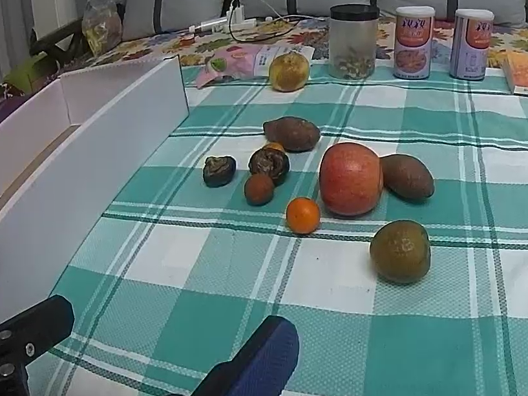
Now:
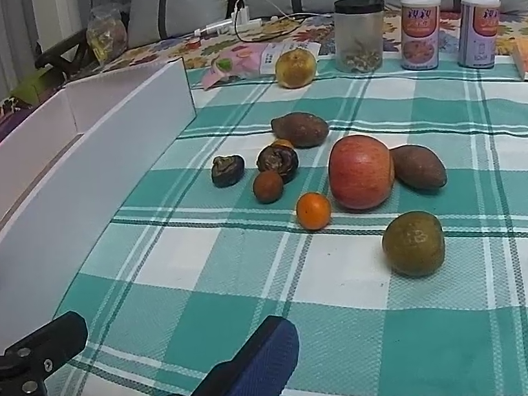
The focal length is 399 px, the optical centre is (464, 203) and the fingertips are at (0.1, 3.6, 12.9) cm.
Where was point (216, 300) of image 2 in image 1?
[206, 299]
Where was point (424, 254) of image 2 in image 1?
[410, 262]
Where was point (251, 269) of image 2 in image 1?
[241, 269]
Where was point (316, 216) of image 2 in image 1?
[306, 221]
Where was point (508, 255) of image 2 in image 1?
[492, 266]
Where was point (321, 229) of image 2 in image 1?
[310, 233]
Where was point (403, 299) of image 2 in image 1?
[389, 305]
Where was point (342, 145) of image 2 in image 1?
[333, 152]
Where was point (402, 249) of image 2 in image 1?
[390, 256]
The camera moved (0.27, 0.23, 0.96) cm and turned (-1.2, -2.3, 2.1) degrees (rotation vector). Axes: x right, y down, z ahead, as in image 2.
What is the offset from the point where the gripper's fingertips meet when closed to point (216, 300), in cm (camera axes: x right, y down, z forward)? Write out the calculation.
In image 1: (206, 299)
Lens distortion: too large to triangulate
Depth: about 26.7 cm
Right of the camera: about -19.7 cm
Down from the camera: about 7.7 cm
Offset = (right, down, depth) - fingertips = (-19.7, 7.7, 26.7) - (0.1, 3.6, 12.9) = (-19.8, 4.1, 13.8) cm
Between the fingers? no
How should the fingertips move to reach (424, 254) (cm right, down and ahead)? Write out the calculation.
In image 1: (410, 262)
Lens distortion: small
With the camera's turn undone = (410, 262) rotated by (1.2, 2.3, -2.1) degrees = (428, 255)
Disparity in x = 428 - 424 = 4 px, too small to triangulate
Depth: about 28.5 cm
Right of the camera = (x - centre x) * depth / focal length = (424 - 464) * 28.5 / 399 = -2.9 cm
Down from the camera = (y - centre y) * depth / focal length = (254 - 203) * 28.5 / 399 = 3.6 cm
Offset = (right, down, depth) - fingertips = (-2.9, 3.6, 28.5) - (0.1, 3.6, 12.9) = (-3.0, 0.0, 15.6) cm
Between the fingers? no
